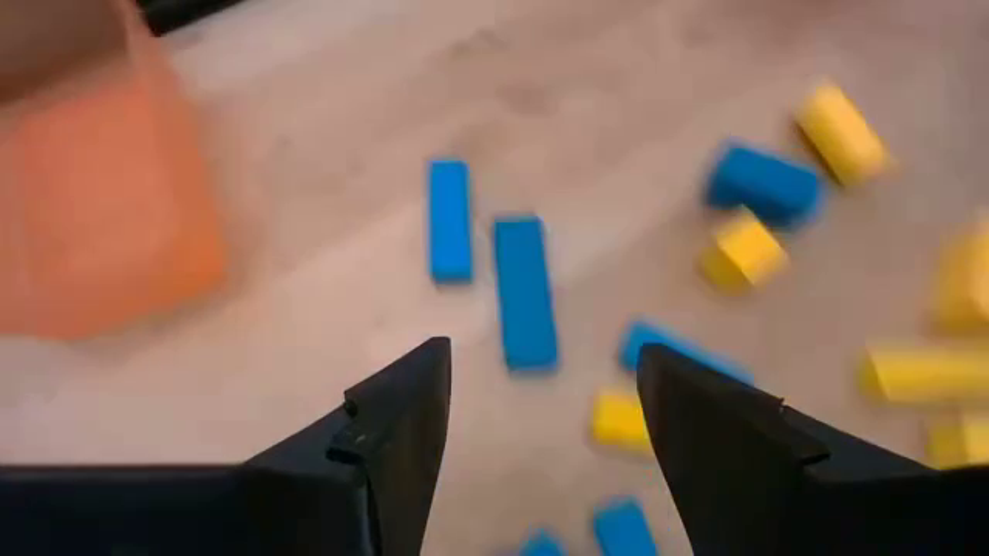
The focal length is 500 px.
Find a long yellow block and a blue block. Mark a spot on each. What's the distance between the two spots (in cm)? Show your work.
Long yellow block: pixel (921, 376), depth ≈ 28.1 cm
Blue block: pixel (527, 323), depth ≈ 28.3 cm
Offset across the image ≈ 22.6 cm
Depth offset = 28.3 - 28.1 = 0.2 cm
Distance = √(offset across the image² + depth offset²) = √(22.6² + 0.2²) = 22.6 cm
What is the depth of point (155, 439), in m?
0.270
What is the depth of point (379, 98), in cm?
34.2
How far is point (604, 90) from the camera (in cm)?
35.1
